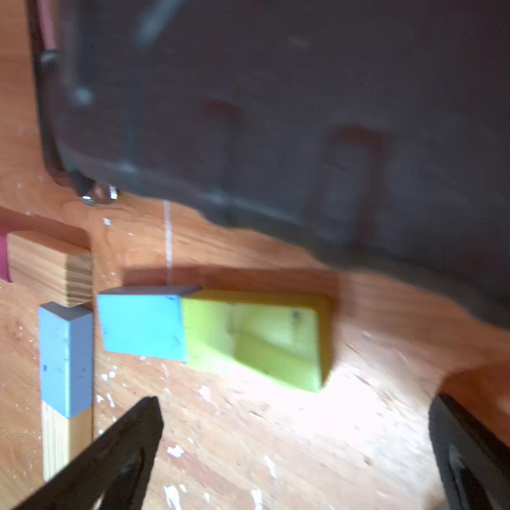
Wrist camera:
Looking down the gripper's axis, the fingertips are behind the wood block at (51, 266) by 3 inches.
The straight-line distance between the gripper tips and the blue block at (65, 324) is 6 inches.
From where the picture was taken, the small lime-green wooden block at (264, 333) is about 4 inches away.
The lateral and vertical move bringing the gripper in line with the wood block at (51, 266) is 5 inches to the left and 0 inches up.
